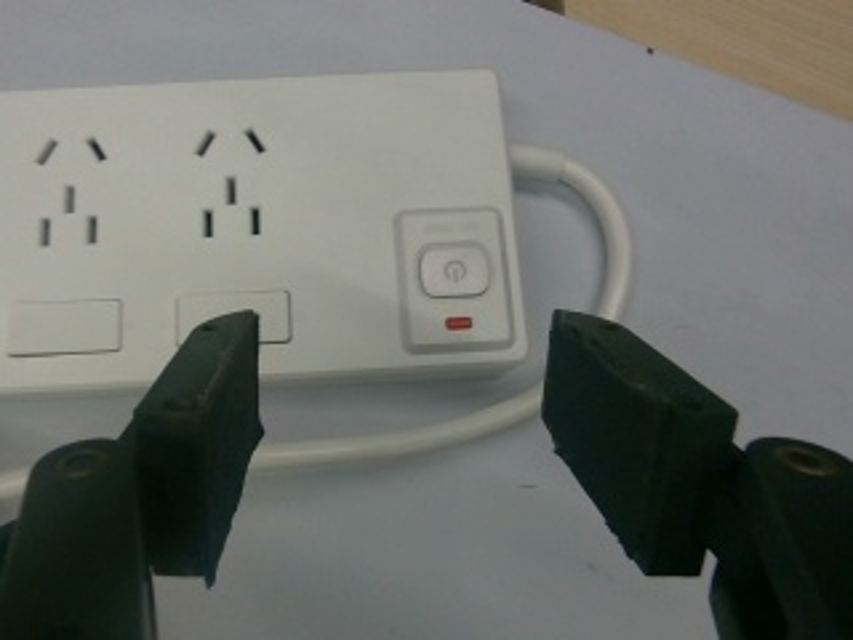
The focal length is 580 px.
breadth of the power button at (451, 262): 18 mm
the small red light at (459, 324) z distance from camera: 148 mm
